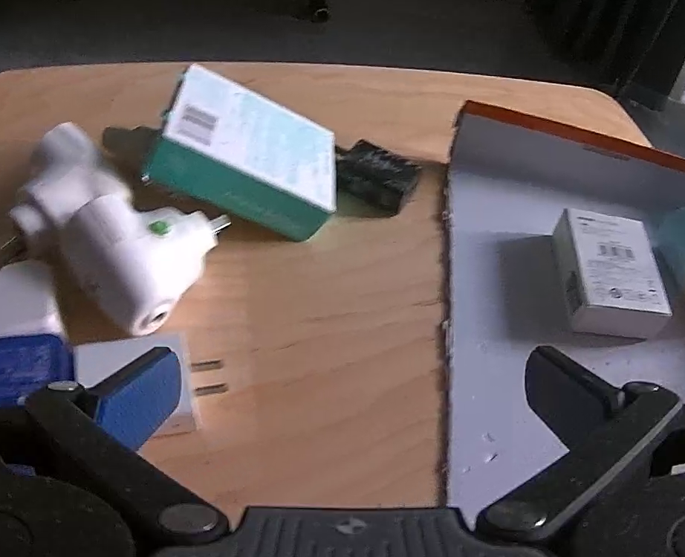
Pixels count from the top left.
farther item, the spot at pixel (110, 43) vs the white charger at (15, 303)	spot at pixel (110, 43)
farthest of the teal box at (247, 158) and the orange-rimmed cardboard box at (602, 146)	orange-rimmed cardboard box
farther object (the small white box at (614, 273) | the white plug adapter at (111, 239))	small white box
